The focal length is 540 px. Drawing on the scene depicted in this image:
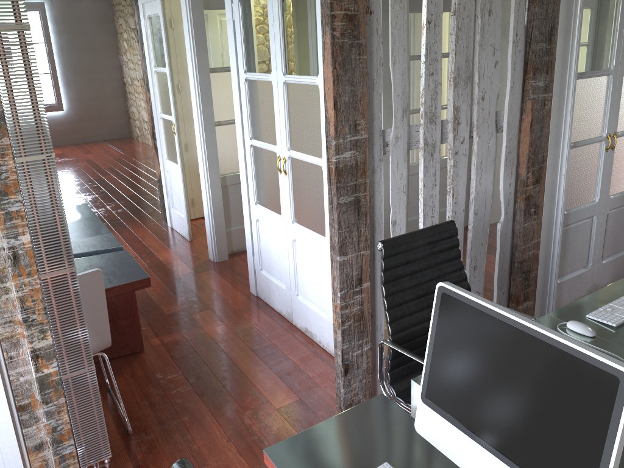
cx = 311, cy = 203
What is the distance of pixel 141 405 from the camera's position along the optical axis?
2846mm

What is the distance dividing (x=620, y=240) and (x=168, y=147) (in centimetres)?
391

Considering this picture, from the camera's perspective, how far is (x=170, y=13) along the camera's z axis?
17.0ft

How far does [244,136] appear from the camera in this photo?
12.0 ft

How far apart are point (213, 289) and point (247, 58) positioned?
177 centimetres

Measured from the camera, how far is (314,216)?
10.1 feet

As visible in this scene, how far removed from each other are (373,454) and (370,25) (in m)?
1.64

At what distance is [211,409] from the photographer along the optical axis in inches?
110

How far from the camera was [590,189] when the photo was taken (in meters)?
3.49

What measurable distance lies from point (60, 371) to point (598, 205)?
3286 mm

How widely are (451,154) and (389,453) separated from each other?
163 cm

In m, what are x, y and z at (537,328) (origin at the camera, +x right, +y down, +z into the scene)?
(0.46, 0.26, 1.11)

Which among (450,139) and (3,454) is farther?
(450,139)

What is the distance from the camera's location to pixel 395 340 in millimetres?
2151

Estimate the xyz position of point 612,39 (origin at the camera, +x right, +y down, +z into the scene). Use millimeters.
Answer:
(1814, -989, 3254)

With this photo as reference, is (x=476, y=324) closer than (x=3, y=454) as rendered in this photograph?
Yes

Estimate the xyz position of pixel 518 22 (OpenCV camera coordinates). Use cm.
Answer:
(105, -92, 275)

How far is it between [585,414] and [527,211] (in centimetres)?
220

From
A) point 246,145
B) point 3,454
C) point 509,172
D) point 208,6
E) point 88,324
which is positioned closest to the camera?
point 3,454

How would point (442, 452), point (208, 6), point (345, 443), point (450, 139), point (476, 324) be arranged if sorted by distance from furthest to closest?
point (208, 6) → point (450, 139) → point (345, 443) → point (442, 452) → point (476, 324)

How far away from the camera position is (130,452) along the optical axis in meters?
2.52

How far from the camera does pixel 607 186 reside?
357 cm

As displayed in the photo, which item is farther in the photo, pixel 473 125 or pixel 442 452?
pixel 473 125
